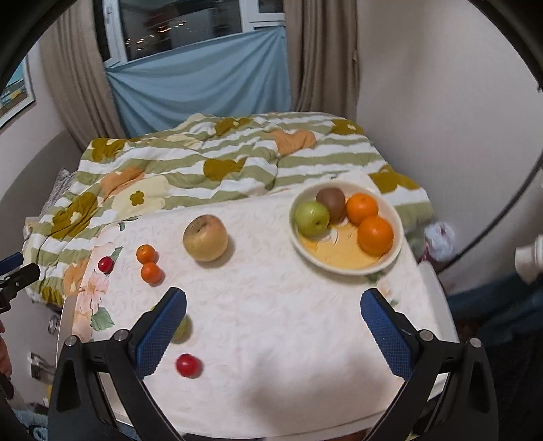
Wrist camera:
### Teleop here, how wide is the green apple near (312, 216) so I can set the jaws in m? Round it.
0.05 m

### How far does the camera sit from the green apple near (312, 216) in m? Round it.
0.31 m

### Give me the depth of the light blue drape. Report lengths in m. Round it.
1.13 m

### For the brown kiwi and the large orange near (376, 234), which is farther from the camera?
the brown kiwi

